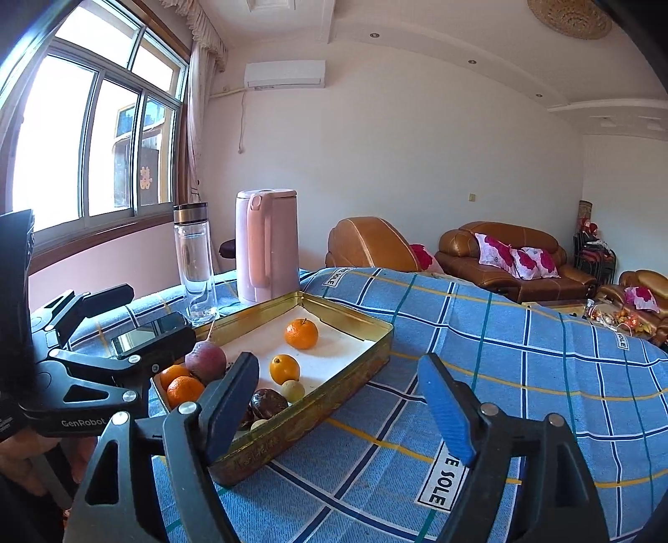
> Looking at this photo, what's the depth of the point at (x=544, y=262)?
2.141 meters or so.
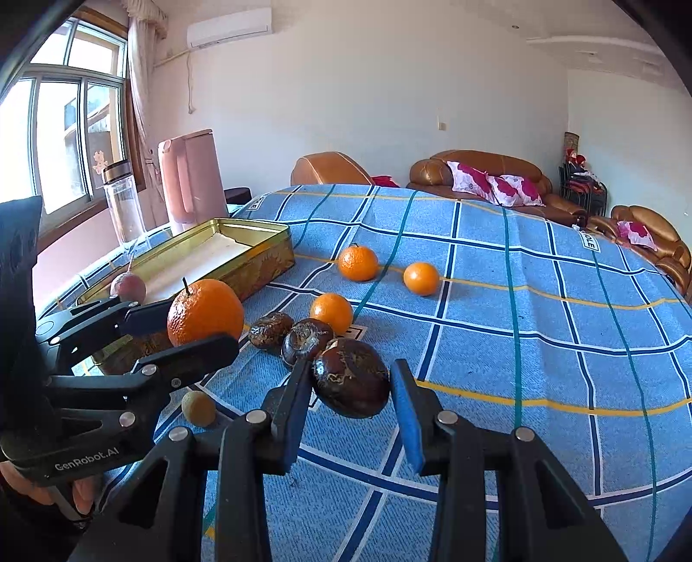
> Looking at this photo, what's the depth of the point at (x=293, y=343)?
0.192 meters or so.
